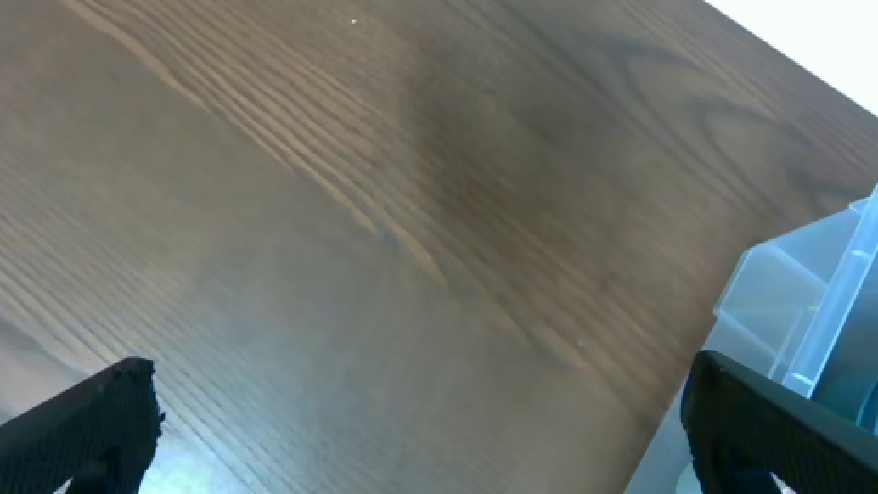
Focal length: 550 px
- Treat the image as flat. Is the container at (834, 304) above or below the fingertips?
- The container at (834, 304) appears above the fingertips in the image.
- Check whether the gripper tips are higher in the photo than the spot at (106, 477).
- Yes.
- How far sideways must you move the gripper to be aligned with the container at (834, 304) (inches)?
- Looks like 8.9 inches to the right.
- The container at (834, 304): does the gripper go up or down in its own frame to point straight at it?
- Move the gripper down.
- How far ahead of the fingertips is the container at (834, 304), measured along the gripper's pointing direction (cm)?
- 16.2 centimeters.
